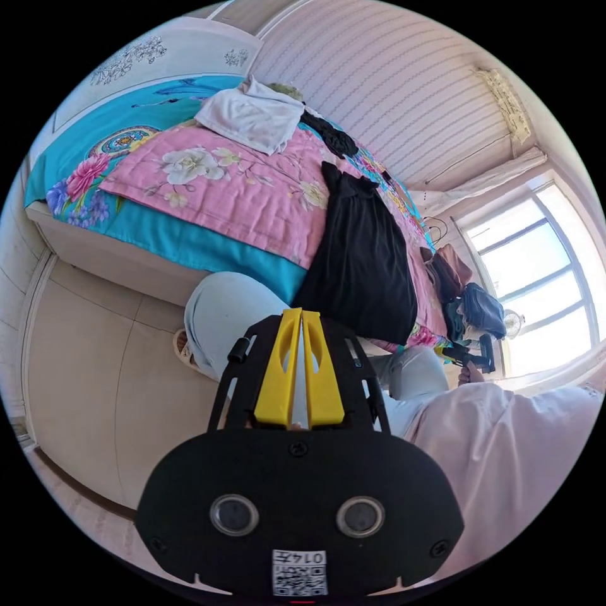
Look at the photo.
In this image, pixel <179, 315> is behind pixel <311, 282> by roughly 33.2 cm.
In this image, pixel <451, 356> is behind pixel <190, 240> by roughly 68.9 cm.
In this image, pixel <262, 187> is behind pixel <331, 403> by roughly 32.1 cm.
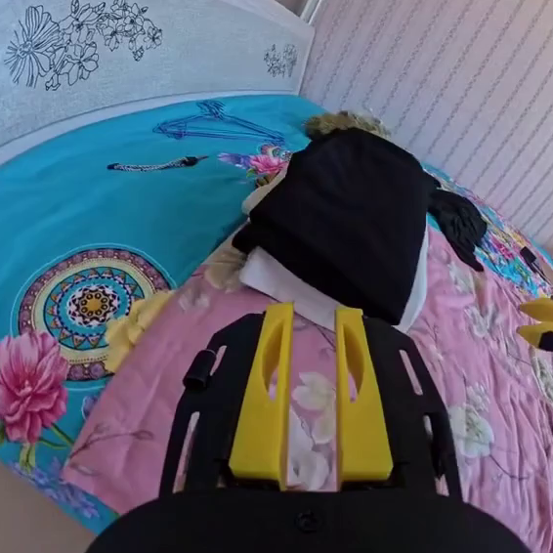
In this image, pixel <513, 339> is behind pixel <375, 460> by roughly 55.5 cm.
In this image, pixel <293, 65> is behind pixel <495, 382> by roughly 113.0 cm.
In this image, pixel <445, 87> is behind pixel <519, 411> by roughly 109.6 cm.
